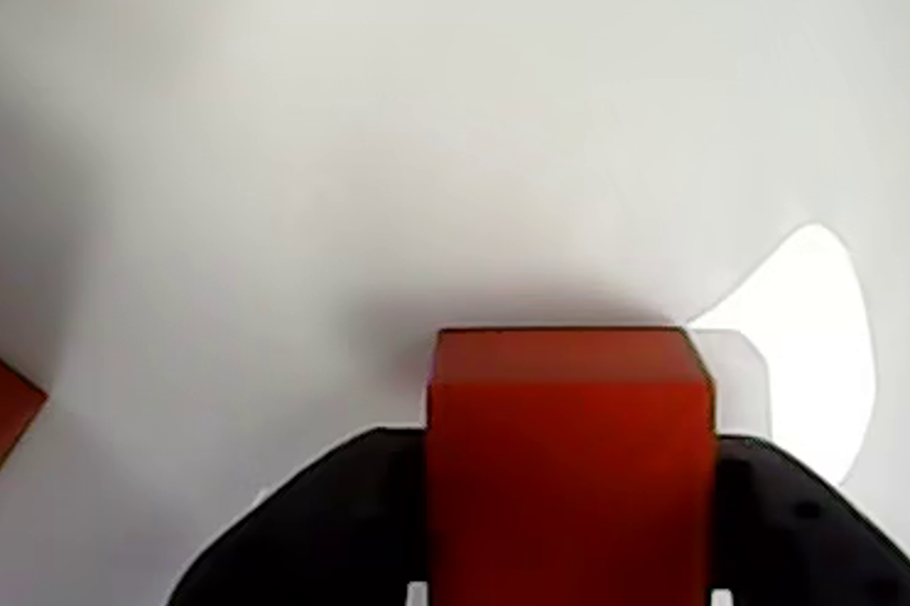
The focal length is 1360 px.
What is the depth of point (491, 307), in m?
0.114
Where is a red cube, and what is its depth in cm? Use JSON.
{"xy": [570, 437], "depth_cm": 9.9}
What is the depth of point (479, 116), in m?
0.113
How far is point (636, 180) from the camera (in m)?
0.115
